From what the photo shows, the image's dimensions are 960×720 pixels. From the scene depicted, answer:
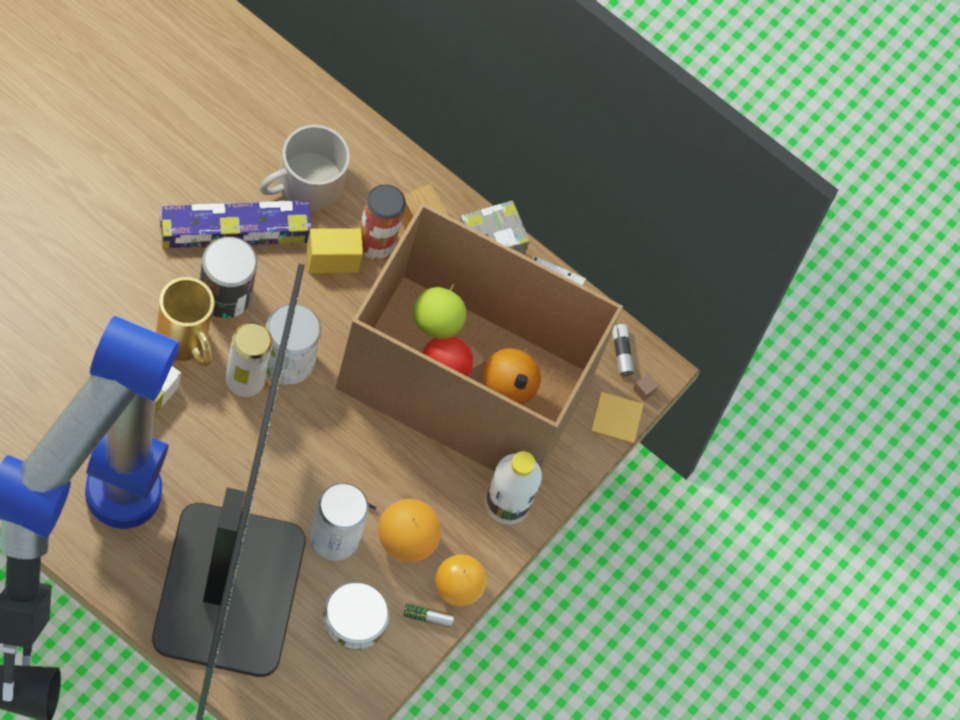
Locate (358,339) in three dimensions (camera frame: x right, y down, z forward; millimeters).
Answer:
(-159, -27, 4570)

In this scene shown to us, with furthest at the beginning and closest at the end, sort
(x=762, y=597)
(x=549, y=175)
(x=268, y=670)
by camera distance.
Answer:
(x=762, y=597), (x=549, y=175), (x=268, y=670)

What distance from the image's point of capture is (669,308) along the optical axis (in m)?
5.18

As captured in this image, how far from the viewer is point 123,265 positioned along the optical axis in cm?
476.2

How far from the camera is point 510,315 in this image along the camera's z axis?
475.8 cm

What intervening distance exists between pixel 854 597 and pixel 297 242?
4.015ft

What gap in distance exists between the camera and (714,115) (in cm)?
469.8

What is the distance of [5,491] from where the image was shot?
4.21m

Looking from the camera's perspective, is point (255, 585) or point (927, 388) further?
point (927, 388)

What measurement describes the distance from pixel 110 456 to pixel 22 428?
24.5cm

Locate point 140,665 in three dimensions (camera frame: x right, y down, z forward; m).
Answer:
(-0.516, 0.465, 5.302)

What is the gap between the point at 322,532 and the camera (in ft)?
14.95

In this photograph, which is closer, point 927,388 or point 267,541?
point 267,541

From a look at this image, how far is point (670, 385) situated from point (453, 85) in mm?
625

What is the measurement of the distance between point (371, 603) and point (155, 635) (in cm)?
28.5

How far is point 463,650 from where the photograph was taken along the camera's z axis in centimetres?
538.5

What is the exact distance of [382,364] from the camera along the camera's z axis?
4.60m
